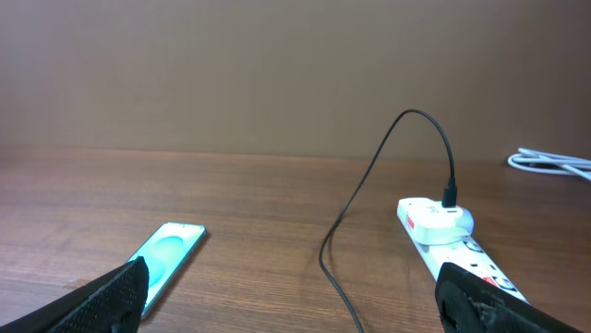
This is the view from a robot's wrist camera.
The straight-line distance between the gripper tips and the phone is thirteen inches.
